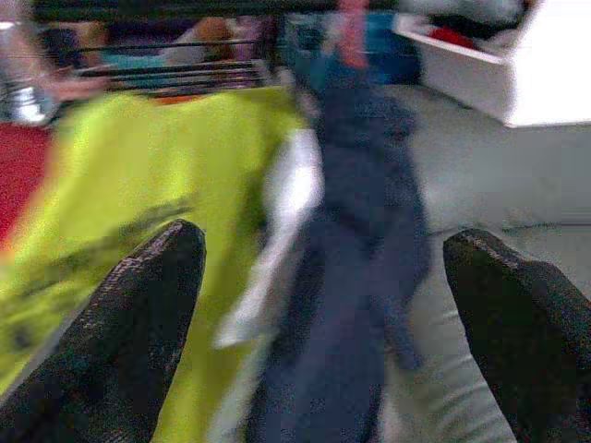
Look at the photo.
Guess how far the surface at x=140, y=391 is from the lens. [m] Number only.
0.068
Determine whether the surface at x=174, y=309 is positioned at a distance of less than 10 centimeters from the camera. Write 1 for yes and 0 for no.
1
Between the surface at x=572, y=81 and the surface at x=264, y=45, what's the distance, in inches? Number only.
29.1
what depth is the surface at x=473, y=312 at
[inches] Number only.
3.5
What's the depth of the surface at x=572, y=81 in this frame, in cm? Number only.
59.3
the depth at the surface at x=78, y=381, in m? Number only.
0.054
